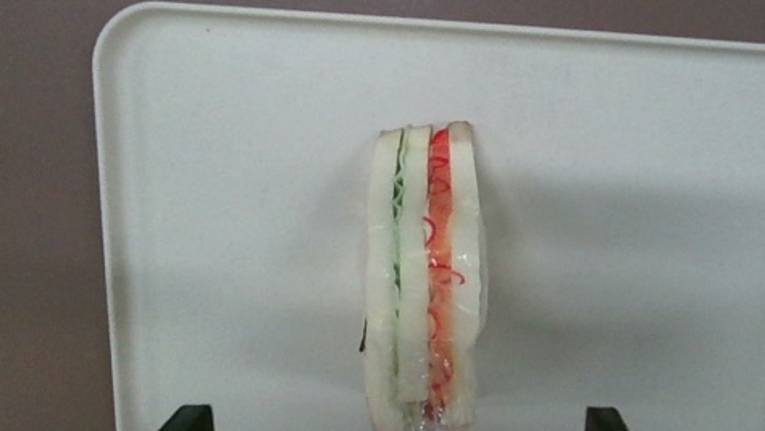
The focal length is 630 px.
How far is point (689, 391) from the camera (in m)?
0.344
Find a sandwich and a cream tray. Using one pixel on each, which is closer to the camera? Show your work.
Sandwich: at (423, 292), depth ≈ 26.0 cm
Cream tray: at (223, 189), depth ≈ 32.3 cm
Comparison: 26.0 < 32.3
Closer: sandwich
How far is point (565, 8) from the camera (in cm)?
30.1
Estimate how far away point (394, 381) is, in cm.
24.4
